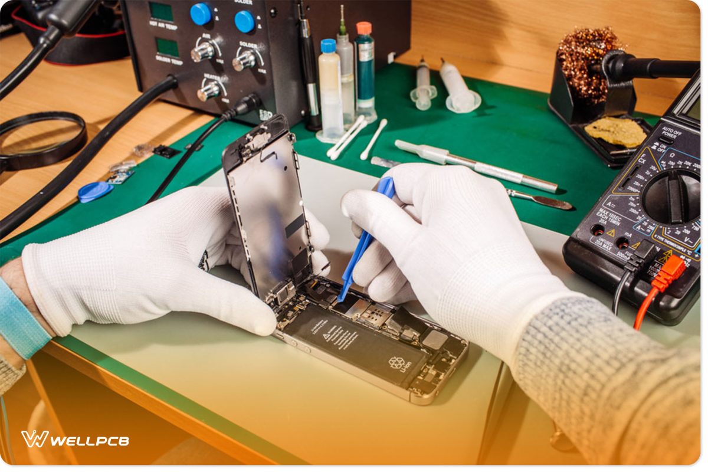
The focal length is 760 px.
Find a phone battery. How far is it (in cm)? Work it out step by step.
Pixel: (357, 346)
Endpoints: (292, 320), (418, 371)
Apparent span = sqrt((418 - 292)^2 + (371 - 320)^2) = 136 px
Real span ≈ 9.3 cm
Depth = focal length * real span / apparent span = 760 * 9.3 / 136 = 52.0 cm
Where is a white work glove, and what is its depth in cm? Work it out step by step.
Pixel: (151, 265)
Endpoints: (26, 278), (325, 244)
Apparent span = sqrt((325 - 26)^2 + (278 - 244)^2) = 301 px
Real span ≈ 21.5 cm
Depth = focal length * real span / apparent span = 760 * 21.5 / 301 = 54.3 cm
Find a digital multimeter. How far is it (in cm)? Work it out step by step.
Pixel: (650, 213)
Endpoints: (624, 298), (698, 71)
Apparent span = sqrt((698 - 624)^2 + (298 - 71)^2) = 239 px
Real span ≈ 17.7 cm
Depth = focal length * real span / apparent span = 760 * 17.7 / 239 = 56.3 cm
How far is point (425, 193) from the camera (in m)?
0.56
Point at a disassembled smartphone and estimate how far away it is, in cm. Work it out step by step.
Pixel: (311, 295)
Endpoints: (223, 151), (423, 403)
Apparent span = sqrt((423 - 223)^2 + (403 - 151)^2) = 322 px
Real span ≈ 22.6 cm
Depth = focal length * real span / apparent span = 760 * 22.6 / 322 = 53.3 cm
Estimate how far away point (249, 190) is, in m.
0.52
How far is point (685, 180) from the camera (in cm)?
55.3
